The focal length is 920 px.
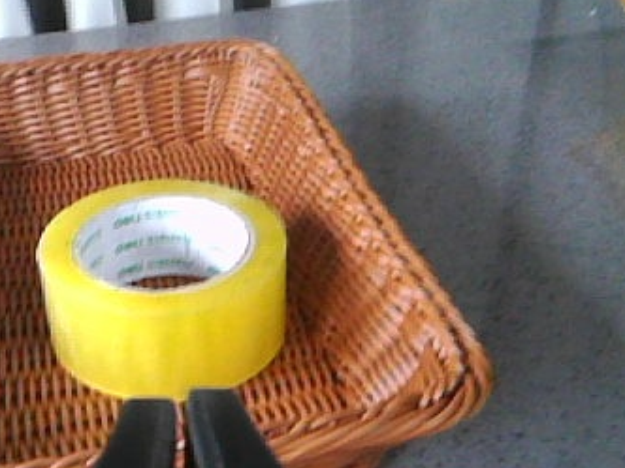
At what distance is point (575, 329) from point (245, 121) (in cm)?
23.0

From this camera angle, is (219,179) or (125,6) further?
(125,6)

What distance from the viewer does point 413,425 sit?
31.3cm

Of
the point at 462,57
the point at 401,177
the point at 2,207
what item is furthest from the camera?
the point at 462,57

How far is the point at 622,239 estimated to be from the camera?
50.8 cm

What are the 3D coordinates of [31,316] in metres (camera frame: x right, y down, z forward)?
(-0.137, 0.041, 0.438)

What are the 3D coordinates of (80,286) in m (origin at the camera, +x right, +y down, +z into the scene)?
(-0.096, 0.022, 0.376)

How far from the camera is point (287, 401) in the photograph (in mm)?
391

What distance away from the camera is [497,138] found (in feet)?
1.975

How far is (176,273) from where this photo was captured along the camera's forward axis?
462 millimetres

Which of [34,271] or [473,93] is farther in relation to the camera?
[473,93]

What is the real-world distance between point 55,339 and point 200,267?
83 millimetres

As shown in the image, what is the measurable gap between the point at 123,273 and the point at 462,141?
9.93 inches

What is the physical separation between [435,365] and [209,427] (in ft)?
0.845

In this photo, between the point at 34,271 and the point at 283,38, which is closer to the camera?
the point at 34,271

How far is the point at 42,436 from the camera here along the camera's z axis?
37.7 centimetres

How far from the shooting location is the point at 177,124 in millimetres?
577

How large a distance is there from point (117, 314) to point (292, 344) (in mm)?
93

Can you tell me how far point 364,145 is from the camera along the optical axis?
594 mm

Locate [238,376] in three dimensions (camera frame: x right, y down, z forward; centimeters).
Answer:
(-3.1, 6.0, 38.7)

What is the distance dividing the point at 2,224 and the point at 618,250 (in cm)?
32.9

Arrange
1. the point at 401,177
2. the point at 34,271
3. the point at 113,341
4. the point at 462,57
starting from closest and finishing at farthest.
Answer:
1. the point at 113,341
2. the point at 34,271
3. the point at 401,177
4. the point at 462,57

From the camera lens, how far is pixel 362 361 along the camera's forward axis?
394 millimetres
